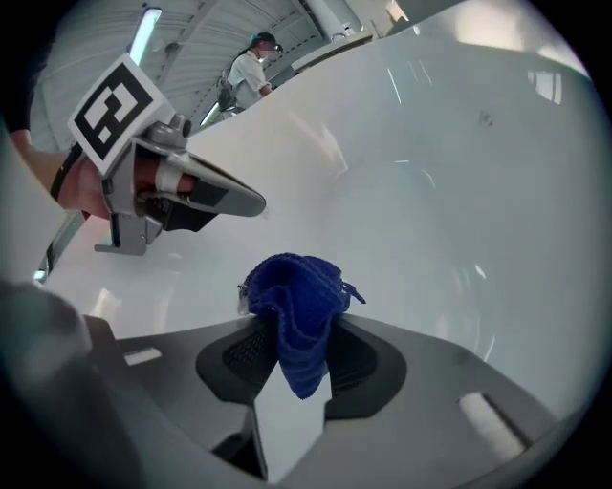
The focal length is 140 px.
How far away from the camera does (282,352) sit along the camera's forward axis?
86mm

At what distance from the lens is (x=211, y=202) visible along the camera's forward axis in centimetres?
11.2

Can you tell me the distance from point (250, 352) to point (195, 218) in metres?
0.14

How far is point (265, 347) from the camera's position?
0.08 metres

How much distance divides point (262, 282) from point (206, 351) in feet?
0.18

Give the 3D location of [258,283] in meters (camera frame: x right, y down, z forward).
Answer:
(-0.033, 0.028, 0.097)

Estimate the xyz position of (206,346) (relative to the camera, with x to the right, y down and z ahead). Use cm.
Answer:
(-4.9, 5.1, 5.4)

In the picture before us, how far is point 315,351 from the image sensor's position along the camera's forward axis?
0.08 metres

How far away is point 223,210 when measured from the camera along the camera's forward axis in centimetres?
12.4

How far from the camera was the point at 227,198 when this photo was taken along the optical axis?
11.9cm

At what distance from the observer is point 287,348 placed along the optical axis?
8.5cm

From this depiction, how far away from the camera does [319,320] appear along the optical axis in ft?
0.29

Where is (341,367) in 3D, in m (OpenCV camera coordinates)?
(0.024, 0.083, 0.078)

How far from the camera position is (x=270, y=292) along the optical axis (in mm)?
93

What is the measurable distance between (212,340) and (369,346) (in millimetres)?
80
